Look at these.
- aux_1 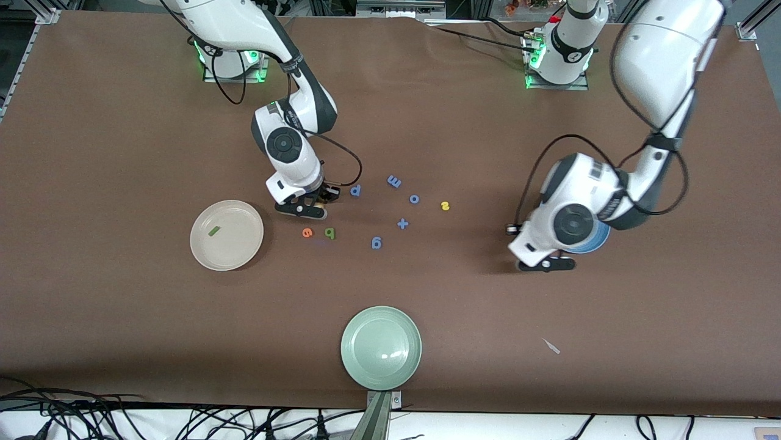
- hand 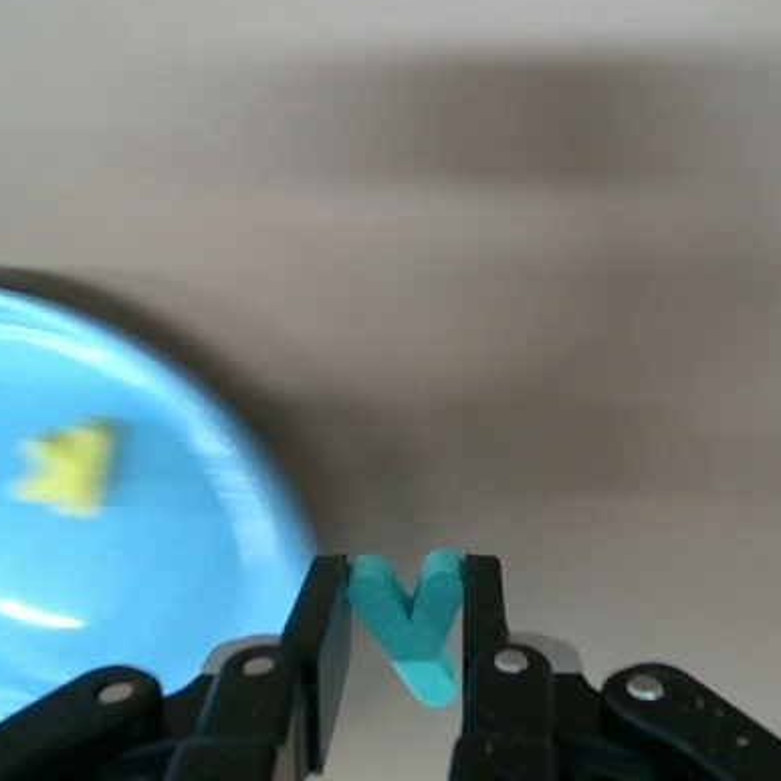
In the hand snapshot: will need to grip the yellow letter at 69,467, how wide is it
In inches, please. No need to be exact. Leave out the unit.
1
